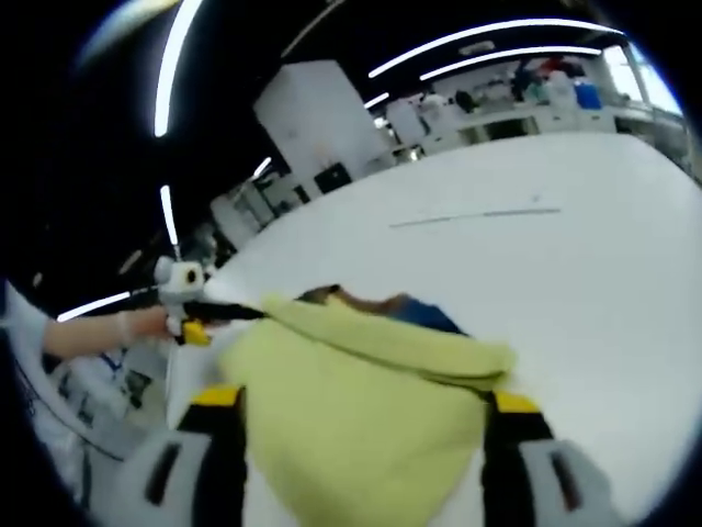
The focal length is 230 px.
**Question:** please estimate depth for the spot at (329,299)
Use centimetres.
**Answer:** 29.5 centimetres.

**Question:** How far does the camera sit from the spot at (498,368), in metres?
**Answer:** 0.120 metres.

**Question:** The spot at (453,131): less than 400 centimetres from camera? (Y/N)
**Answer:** Y.

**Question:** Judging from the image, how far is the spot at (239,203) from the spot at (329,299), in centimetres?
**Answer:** 599.0 centimetres.

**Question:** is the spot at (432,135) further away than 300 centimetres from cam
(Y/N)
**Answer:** N.

